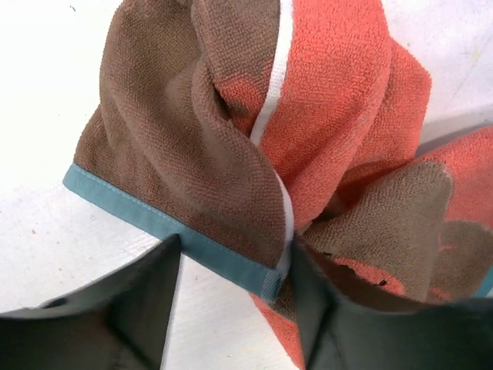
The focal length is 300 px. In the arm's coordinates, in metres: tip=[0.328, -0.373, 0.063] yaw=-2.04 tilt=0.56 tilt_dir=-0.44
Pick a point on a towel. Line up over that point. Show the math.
Towel: at (254, 122)
Going straight down, the gripper lands at: (234, 237)
Error right in the image ≈ 0.009 m
Error up in the image ≈ 0.055 m
Image right, in the arm's axes = (cos(yaw), sin(yaw)) = (cos(-2.04), sin(-2.04)) = (-0.452, -0.892)
Image up, in the arm's axes = (-sin(yaw), cos(yaw)) = (0.892, -0.452)
Move = error right · image right + error up · image up = 0.009 · (-0.452, -0.892) + 0.055 · (0.892, -0.452) = (0.045, -0.033) m
New position = tip + move = (0.328, -0.373) + (0.045, -0.033) = (0.373, -0.406) m
Distance to move = √(0.045² + (-0.033)²) = 0.056 m
Lined up before the move (within 0.02 m)? 0.056 ≥ 0.02, so no
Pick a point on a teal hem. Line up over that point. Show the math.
Teal hem: at (263, 280)
Going straight down, the gripper lands at: (234, 237)
Error right in the image ≈ 0.014 m
Error up in the image ≈ -0.012 m
Image right, in the arm's axes = (cos(yaw), sin(yaw)) = (cos(-2.04), sin(-2.04)) = (-0.452, -0.892)
Image up, in the arm's axes = (-sin(yaw), cos(yaw)) = (0.892, -0.452)
Move = error right · image right + error up · image up = 0.014 · (-0.452, -0.892) + (-0.012) · (0.892, -0.452) = (-0.017, -0.007) m
New position = tip + move = (0.328, -0.373) + (-0.017, -0.007) = (0.311, -0.380) m
Distance to move = √((-0.017)² + (-0.007)²) = 0.018 m
Lined up before the move (within 0.02 m)? 0.018 < 0.02, so yes
